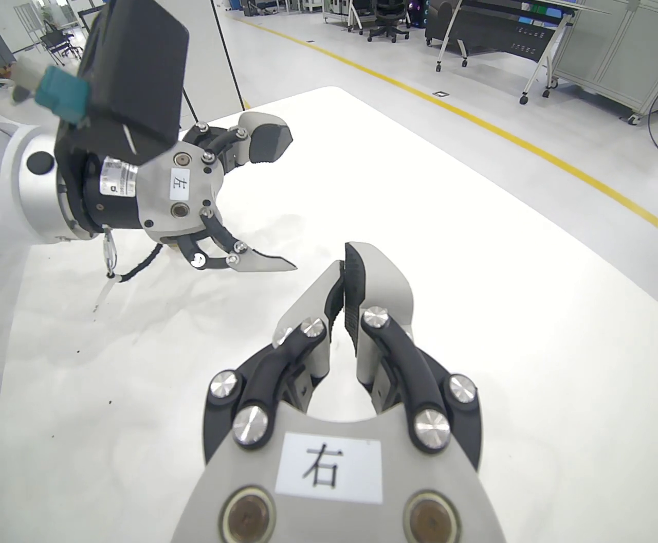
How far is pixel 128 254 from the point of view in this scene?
29.2cm

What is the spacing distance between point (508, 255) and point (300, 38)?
17.198ft

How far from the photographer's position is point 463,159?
1542 mm

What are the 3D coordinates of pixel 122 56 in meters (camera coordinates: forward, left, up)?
(0.086, 0.086, 0.081)

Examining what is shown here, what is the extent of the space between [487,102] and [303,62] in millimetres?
2332

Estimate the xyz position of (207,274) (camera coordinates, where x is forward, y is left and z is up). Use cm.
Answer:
(26.1, 13.8, -1.7)

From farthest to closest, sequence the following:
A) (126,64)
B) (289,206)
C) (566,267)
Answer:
(289,206)
(566,267)
(126,64)

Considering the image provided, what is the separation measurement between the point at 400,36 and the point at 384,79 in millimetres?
2067

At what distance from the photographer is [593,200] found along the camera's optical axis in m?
1.255

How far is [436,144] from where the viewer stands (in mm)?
1676

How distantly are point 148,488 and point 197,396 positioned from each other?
6.8 cm

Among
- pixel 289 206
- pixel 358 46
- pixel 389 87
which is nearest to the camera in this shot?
pixel 289 206

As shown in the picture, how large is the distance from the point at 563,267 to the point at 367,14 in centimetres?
542.8

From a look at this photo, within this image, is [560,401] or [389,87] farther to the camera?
[389,87]

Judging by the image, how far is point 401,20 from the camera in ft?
13.206

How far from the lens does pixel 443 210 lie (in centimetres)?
28.8

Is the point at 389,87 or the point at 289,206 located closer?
the point at 289,206

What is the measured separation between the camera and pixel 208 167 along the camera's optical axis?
0.185 meters

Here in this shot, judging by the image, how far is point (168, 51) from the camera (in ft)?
0.318

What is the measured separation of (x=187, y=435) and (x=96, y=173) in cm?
19.6

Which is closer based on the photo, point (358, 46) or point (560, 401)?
point (560, 401)

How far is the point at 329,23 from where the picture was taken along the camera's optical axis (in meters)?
4.496

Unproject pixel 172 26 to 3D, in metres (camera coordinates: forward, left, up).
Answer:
(0.097, 0.072, 0.102)
